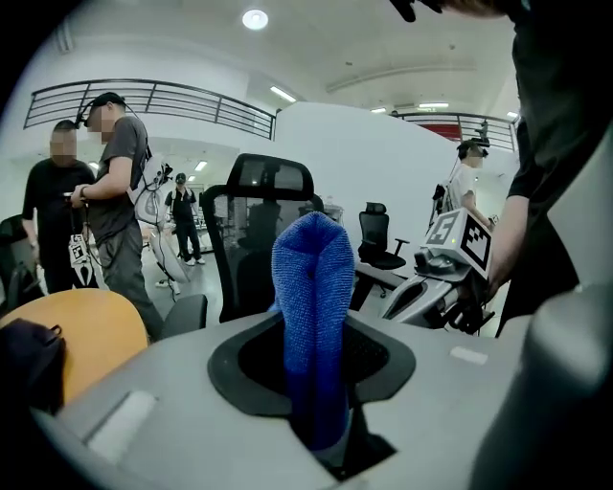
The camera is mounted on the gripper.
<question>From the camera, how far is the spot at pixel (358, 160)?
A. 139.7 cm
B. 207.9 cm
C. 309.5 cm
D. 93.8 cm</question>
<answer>B</answer>
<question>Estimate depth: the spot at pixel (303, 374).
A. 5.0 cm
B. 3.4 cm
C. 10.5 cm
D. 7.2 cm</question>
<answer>D</answer>
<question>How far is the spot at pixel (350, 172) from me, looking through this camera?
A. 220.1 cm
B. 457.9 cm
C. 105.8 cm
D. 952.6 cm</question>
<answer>A</answer>
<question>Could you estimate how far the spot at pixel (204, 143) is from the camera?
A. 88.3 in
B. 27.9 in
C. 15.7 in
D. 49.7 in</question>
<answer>A</answer>
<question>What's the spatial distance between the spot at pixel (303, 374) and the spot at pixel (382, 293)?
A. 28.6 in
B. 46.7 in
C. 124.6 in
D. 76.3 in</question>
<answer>D</answer>
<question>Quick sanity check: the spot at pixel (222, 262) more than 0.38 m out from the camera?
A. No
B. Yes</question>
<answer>B</answer>
